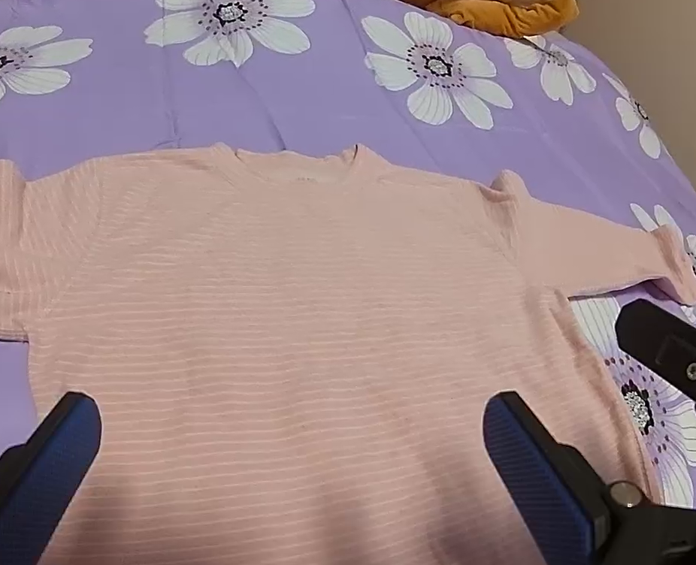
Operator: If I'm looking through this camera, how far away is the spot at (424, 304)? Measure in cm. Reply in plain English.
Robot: From where the picture was taken, the spot at (424, 304) is about 30.7 cm away.
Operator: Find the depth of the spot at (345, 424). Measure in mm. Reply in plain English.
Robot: In this image, the depth of the spot at (345, 424) is roughly 231 mm.
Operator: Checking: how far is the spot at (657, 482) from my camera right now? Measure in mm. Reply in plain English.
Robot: In this image, the depth of the spot at (657, 482) is roughly 260 mm.
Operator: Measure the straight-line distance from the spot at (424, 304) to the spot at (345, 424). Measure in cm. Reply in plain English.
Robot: Measured point to point, the spot at (424, 304) and the spot at (345, 424) are 10.9 cm apart.
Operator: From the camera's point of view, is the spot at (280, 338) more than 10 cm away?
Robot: yes
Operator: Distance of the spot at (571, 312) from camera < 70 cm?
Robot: yes
